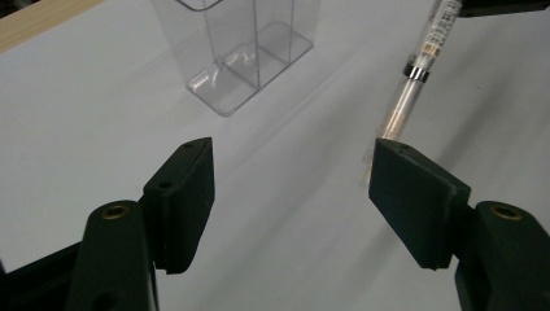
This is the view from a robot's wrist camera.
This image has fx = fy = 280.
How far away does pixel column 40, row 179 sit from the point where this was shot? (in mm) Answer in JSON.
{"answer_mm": 220}
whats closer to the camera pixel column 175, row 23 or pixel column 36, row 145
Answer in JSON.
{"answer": "pixel column 175, row 23"}
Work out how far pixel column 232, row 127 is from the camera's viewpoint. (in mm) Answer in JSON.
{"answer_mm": 243}
